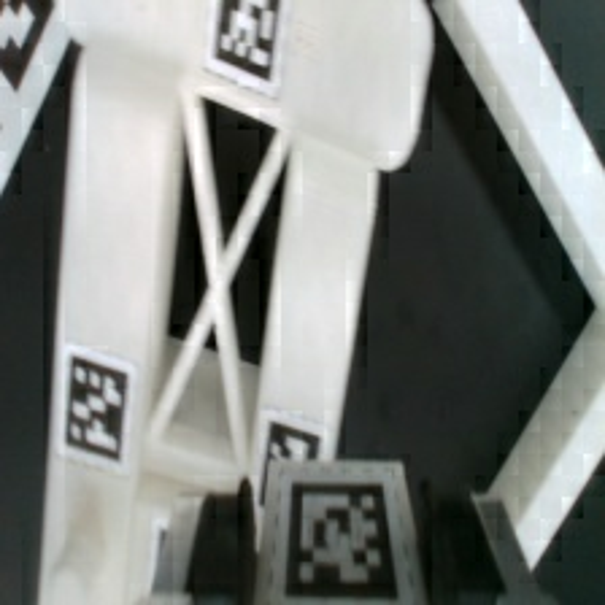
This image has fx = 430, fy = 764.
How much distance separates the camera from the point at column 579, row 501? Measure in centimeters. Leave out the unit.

28.8

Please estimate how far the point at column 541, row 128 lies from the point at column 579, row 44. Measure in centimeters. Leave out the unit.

5.1

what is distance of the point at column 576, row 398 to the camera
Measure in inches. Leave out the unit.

10.0

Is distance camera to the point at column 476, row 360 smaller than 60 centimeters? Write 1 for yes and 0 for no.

1

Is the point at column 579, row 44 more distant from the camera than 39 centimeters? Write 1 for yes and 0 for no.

0

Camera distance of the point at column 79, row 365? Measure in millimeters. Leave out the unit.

150

